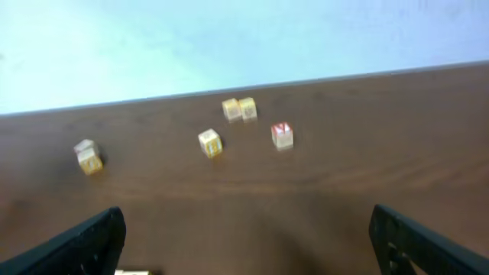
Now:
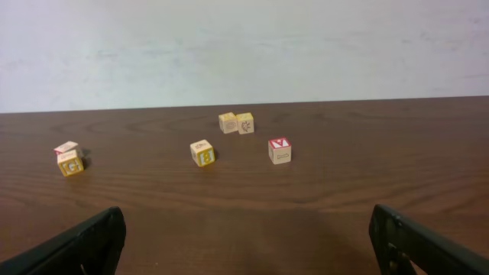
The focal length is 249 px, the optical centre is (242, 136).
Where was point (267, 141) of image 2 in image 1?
[269, 127]
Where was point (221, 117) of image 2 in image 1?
[224, 103]
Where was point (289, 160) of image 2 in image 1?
[291, 143]
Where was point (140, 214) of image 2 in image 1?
[160, 204]
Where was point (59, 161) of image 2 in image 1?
[80, 160]
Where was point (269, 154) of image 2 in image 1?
[272, 139]
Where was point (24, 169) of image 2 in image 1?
[49, 169]
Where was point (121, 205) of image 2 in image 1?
[142, 197]
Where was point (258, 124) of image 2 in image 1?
[260, 108]
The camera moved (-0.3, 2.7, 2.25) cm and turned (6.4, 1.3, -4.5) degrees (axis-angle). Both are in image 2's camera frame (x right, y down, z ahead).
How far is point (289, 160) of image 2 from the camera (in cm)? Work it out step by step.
Same point in image 1: (291, 143)
Lens distortion: small
Without the rotation = (291, 143) rotated by (-6.4, -1.3, 4.5) degrees = (284, 175)
Shift in y = 175 - 160 = 15 px
Pixels from centre = 175 - 136 = 39 px
Depth = (focal length * move down - pixels from centre * move ahead) / shift = (249 * 2.7 - 39 * 2.25) / 15 = (672.3 - 87.75) / 15 = 584.55 / 15 = 39.0 cm
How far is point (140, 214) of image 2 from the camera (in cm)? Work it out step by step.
Same point in image 1: (160, 204)
Lens distortion: small
Without the rotation = (160, 204) rotated by (-6.4, -1.3, 4.5) degrees = (144, 228)
Shift in y = 228 - 214 = 14 px
Pixels from centre = 228 - 136 = 92 px
Depth = (focal length * move down - pixels from centre * move ahead) / shift = (249 * 2.7 - 92 * 2.25) / 14 = (672.3 - 207) / 14 = 465.3 / 14 = 33.2 cm
